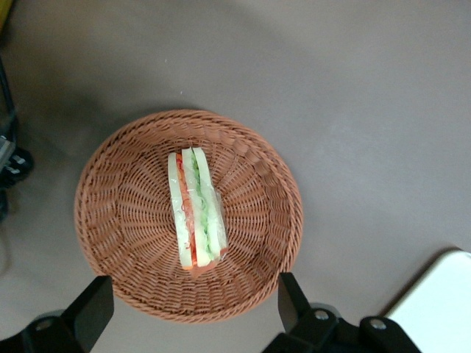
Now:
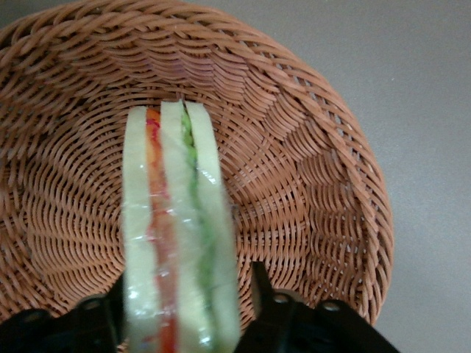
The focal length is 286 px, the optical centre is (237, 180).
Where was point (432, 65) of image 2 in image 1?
[311, 106]
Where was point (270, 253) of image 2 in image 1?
[247, 214]
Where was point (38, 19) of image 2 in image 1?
[129, 127]
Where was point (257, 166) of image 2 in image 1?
[233, 171]
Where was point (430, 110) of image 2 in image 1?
[315, 128]
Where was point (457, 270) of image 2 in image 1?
[351, 207]
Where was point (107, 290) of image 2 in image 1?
[167, 250]
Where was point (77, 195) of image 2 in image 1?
[146, 201]
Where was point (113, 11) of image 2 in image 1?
[160, 118]
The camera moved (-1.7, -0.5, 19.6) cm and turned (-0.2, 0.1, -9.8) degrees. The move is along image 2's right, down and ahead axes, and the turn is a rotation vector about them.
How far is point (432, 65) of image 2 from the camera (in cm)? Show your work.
Same point in image 1: (311, 106)
Lens distortion: small
Corrected for the turn = (311, 106) rotated by (0.2, -0.1, 9.8) degrees = (322, 119)
Disparity in x = 322 - 432 = -110 px
Pixels from centre = 322 - 237 = 85 px
Depth = (focal length * move right - pixels from centre * move ahead) / disparity = (286 * (-1.7) - 85 * 19.6) / (-110) = (-486.2 - 1666) / (-110) = -2152.2 / (-110) = 19.6 cm
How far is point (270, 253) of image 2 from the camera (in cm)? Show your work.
Same point in image 1: (247, 214)
Lens distortion: small
Corrected for the turn = (247, 214) rotated by (0.2, -0.1, 9.8) degrees = (241, 214)
Disparity in y = 214 - 253 = -39 px
Pixels from centre = 214 - 180 = 34 px
Depth = (focal length * move down - pixels from centre * move ahead) / disparity = (286 * (-0.5) - 34 * 19.6) / (-39) = (-143 - 666.4) / (-39) = -809.4 / (-39) = 20.8 cm
